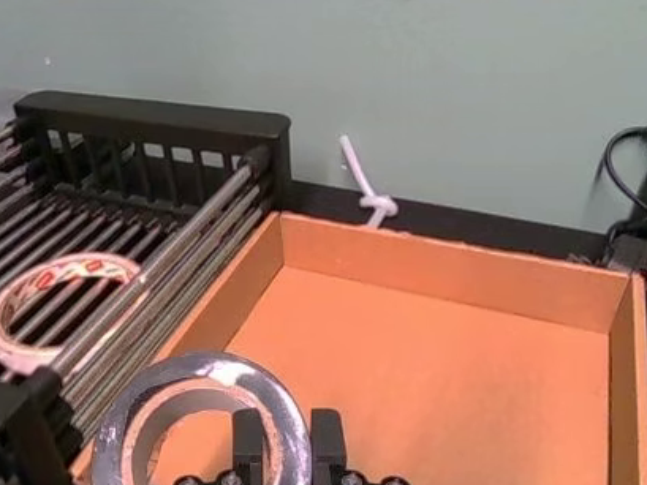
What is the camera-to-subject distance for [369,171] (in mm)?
474

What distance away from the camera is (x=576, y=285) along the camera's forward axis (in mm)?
332

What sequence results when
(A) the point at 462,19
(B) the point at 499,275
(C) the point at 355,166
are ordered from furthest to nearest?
(C) the point at 355,166 > (A) the point at 462,19 > (B) the point at 499,275

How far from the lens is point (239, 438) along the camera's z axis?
167mm

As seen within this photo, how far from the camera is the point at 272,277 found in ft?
1.269

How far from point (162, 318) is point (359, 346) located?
4.25 inches

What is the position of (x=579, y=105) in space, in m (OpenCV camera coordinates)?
(0.155, -0.084, 0.392)

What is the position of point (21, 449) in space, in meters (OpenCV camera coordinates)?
(-0.103, 0.071, 0.203)

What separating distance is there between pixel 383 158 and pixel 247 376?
30.3 cm

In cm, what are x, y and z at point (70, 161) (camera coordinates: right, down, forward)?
(-18.6, -5.9, 44.3)

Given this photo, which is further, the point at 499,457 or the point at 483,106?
the point at 483,106

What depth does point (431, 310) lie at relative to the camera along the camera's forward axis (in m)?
0.361

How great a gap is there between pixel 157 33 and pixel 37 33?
0.137 metres

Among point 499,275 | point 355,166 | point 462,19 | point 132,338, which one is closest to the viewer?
point 132,338

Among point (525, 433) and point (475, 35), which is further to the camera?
point (475, 35)

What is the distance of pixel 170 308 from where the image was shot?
0.299 m

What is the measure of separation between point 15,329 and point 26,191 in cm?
13.9

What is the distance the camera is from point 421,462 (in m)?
0.278

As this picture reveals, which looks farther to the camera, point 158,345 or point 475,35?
point 475,35

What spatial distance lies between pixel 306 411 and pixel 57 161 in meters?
0.289

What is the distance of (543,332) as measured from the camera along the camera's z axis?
34.4 cm

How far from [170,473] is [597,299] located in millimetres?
229

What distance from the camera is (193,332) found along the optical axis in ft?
0.992
